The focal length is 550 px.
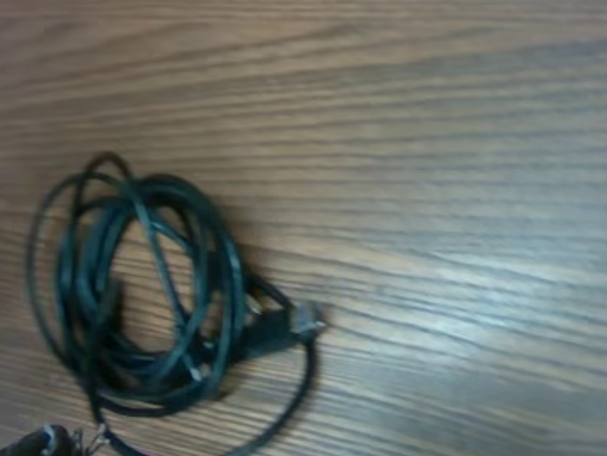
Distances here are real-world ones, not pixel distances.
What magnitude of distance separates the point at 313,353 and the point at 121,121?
0.590 feet

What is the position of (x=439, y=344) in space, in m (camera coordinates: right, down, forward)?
(0.064, 0.055, 0.252)

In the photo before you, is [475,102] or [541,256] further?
[475,102]

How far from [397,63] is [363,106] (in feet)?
0.09

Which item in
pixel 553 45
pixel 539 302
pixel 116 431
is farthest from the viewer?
pixel 116 431

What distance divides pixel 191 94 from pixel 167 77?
0.02m

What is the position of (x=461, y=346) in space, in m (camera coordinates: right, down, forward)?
(0.074, 0.055, 0.249)

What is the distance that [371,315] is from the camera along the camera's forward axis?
0.27 meters

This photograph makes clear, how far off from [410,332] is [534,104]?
0.415ft

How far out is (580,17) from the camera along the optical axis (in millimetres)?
263

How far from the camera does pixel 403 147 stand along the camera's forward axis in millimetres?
279

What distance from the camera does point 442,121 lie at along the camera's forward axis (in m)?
0.28

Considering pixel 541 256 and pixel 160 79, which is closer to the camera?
pixel 541 256

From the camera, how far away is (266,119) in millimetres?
308

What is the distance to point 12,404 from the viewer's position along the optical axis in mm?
323

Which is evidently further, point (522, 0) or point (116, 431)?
point (116, 431)

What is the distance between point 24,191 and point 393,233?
227 millimetres

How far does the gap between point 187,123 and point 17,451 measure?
257 mm

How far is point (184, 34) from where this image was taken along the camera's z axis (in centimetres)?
33.9

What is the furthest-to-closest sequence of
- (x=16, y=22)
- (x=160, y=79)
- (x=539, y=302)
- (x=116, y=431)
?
(x=16, y=22) > (x=160, y=79) > (x=116, y=431) > (x=539, y=302)

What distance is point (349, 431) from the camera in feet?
0.85

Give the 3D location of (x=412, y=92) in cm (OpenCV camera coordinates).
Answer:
(5.7, -7.0, 28.4)

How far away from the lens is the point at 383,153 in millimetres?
282
